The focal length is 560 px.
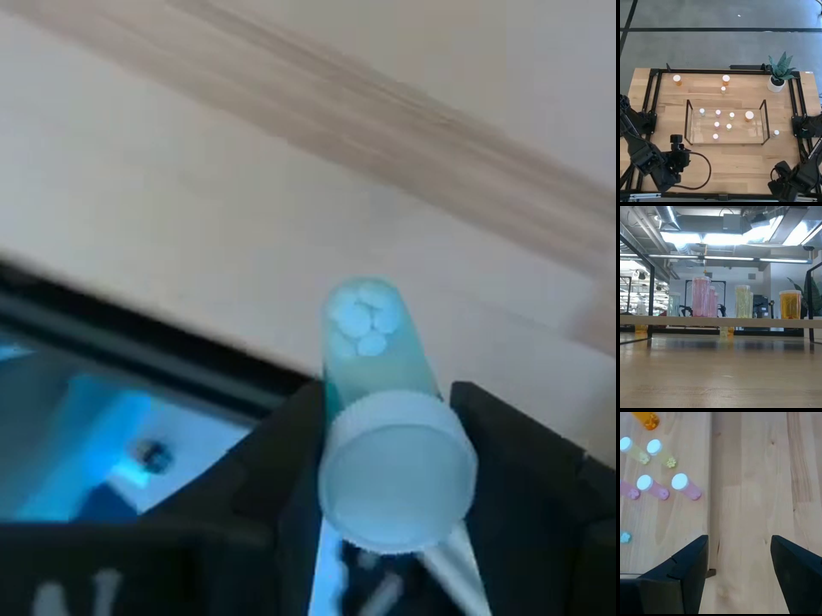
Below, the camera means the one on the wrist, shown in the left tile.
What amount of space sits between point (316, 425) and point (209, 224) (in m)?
0.098

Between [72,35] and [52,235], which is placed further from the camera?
[52,235]

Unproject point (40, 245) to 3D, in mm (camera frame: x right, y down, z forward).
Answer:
(-81, -19, 175)

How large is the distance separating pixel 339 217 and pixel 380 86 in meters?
0.037

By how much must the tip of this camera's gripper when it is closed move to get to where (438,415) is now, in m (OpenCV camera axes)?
(0.002, -0.003, -0.024)

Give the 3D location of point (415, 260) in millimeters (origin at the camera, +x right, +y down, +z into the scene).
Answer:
(32, -14, 166)

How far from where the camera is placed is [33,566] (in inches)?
1.46

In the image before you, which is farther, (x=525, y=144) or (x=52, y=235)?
(x=52, y=235)

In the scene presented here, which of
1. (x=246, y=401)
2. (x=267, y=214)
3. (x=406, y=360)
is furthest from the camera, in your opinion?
(x=246, y=401)

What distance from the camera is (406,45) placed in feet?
0.454

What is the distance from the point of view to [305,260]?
0.169m

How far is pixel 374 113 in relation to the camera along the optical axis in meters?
0.147

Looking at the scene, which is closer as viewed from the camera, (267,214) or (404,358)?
(404,358)

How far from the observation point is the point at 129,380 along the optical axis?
0.189 meters

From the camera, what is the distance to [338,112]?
148 millimetres

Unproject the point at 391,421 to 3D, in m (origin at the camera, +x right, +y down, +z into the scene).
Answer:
(0.012, 0.017, 0.083)

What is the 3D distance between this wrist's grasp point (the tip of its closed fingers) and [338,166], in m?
0.074

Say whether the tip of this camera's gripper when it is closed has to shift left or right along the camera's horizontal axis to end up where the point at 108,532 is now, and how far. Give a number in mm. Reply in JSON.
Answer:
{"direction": "left", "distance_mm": 30}

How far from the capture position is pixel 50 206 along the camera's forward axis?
0.551ft

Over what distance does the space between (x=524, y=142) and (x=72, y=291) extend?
0.143 metres

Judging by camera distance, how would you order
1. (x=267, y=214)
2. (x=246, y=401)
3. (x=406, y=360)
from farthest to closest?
(x=246, y=401), (x=267, y=214), (x=406, y=360)

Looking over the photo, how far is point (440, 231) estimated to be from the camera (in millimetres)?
161

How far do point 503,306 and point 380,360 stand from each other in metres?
0.075

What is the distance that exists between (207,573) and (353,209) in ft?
0.436

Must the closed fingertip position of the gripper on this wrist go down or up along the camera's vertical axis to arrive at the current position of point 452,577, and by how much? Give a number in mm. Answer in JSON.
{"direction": "down", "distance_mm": 66}

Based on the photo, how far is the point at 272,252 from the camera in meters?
0.169
